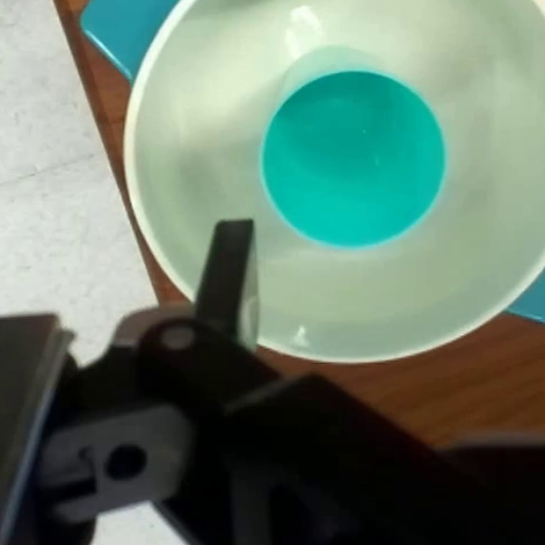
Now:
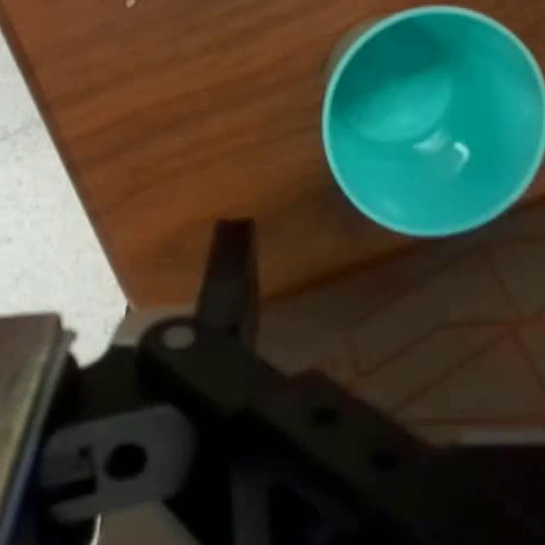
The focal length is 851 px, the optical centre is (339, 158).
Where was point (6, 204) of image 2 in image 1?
[28, 235]
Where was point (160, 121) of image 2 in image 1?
hidden
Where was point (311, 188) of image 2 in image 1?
hidden
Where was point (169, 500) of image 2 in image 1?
on the gripper
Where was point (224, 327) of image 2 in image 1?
on the gripper
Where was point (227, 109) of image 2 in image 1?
hidden
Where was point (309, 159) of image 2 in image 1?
hidden
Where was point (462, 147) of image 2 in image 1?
hidden
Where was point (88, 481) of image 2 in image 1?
on the gripper
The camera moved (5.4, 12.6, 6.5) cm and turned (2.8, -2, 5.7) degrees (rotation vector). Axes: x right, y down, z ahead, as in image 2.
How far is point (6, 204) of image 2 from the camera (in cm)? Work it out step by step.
In image 1: (28, 235)
Lens distortion: small
With the camera's turn undone = (28, 235) rotated by (-2.8, 2, -5.7) degrees = (70, 305)
Disparity in y = 305 - 204 = 101 px
Pixels from centre = 305 - 158 = 147 px
Depth = (focal length × move down - pixels from centre × move ahead) / disparity = (851 × 12.6 - 147 × 6.5) / 101 = (10722.6 - 955.5) / 101 = 9767.1 / 101 = 96.7 cm
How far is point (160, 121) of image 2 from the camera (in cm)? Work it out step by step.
In image 1: hidden, so can't triangulate
Depth ≈ 24.3 cm
